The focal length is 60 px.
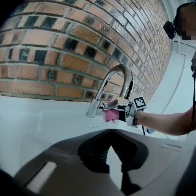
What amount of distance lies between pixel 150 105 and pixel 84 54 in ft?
4.695

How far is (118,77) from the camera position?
12.62 inches

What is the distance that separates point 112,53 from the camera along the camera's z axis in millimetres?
228

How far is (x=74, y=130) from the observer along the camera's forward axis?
0.214m

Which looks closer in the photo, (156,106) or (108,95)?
(108,95)

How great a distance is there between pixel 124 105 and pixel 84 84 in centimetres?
21.6

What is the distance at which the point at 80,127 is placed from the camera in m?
0.234

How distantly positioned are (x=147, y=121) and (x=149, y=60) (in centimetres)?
52.4

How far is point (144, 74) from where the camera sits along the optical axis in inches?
15.77

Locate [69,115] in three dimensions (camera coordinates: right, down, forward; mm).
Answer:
(-130, 77, 253)

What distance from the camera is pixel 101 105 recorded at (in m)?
0.276

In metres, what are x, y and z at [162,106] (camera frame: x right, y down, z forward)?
(1.264, 0.173, 0.722)

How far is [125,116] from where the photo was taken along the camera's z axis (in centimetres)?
27.1

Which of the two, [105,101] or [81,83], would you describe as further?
[105,101]

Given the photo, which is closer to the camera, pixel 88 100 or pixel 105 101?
pixel 88 100

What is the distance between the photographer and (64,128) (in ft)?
0.659

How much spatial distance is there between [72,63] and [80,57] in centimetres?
3.9
